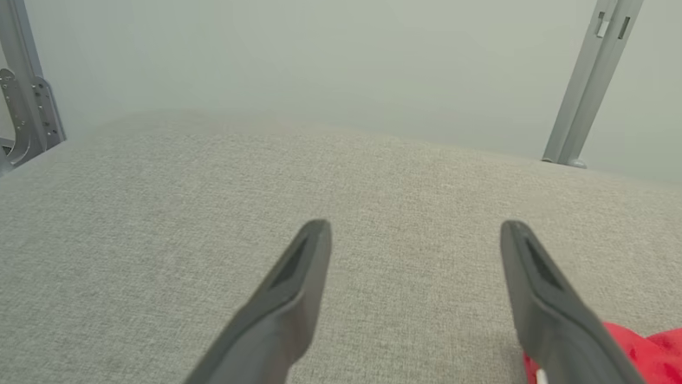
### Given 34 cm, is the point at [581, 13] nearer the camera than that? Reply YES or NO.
NO

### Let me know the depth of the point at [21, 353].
21.3 cm

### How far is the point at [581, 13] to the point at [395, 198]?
49.6 cm

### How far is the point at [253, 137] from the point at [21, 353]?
24.7 cm

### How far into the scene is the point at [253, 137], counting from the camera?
41.2 cm

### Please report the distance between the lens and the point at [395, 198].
33.4 cm

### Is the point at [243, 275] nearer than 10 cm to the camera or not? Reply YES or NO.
NO

